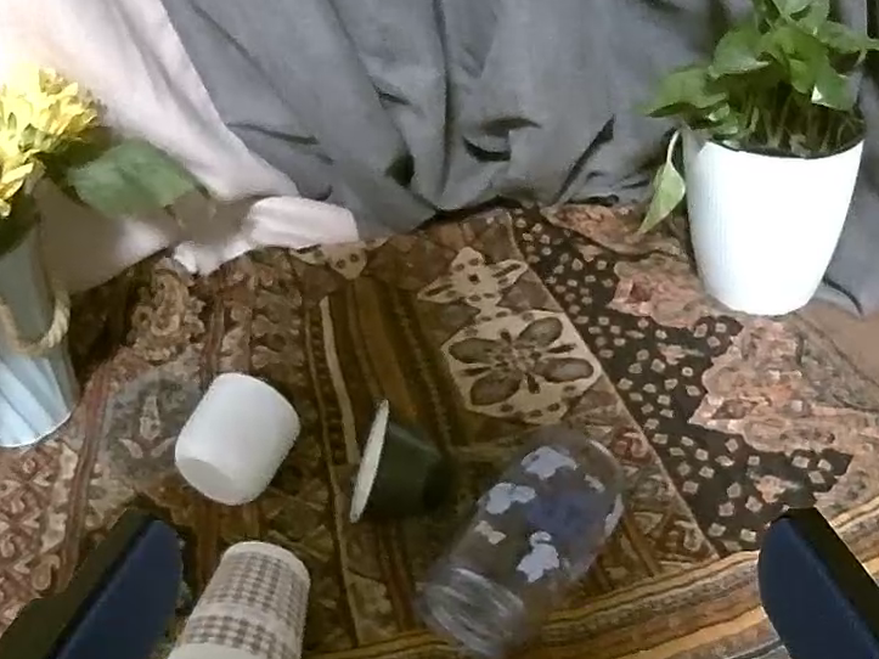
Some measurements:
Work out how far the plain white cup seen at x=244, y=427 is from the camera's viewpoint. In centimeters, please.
44.6 cm
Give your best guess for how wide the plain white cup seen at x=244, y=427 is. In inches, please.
2.5 in
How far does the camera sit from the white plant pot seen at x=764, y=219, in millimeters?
503 mm
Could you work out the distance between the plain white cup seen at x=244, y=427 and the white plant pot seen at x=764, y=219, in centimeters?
38.0 cm
